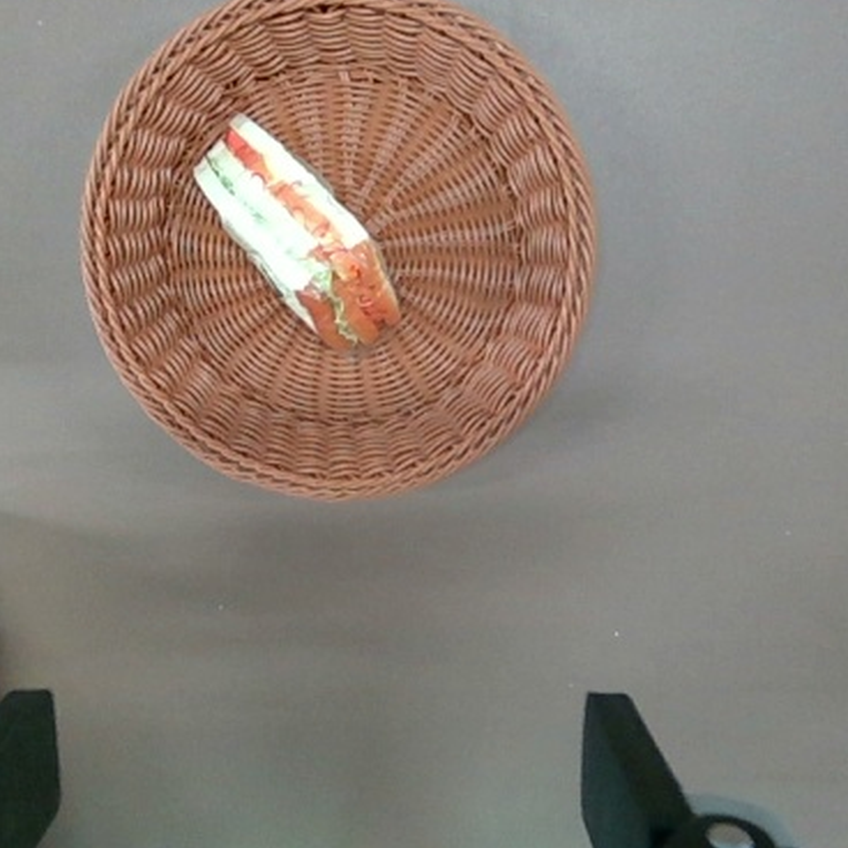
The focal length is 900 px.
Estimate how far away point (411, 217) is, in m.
0.543
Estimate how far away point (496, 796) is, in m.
0.651
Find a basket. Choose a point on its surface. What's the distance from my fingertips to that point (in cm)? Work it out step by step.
Where the fingertips would meet: pixel (327, 706), depth ≈ 16.3 cm
Basket: pixel (383, 86), depth ≈ 52.5 cm
Forward = object depth − fingertip depth = 52.5 − 16.3 = 36.2 cm
Right of the fingertips ≈ 0.6 cm
Down from the fingertips ≈ -24.9 cm
Distance = √(forward² + right² + down²) = √(36.2² + 0.6² + (-24.9)²) = 43.9 cm
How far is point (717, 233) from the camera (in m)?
0.551
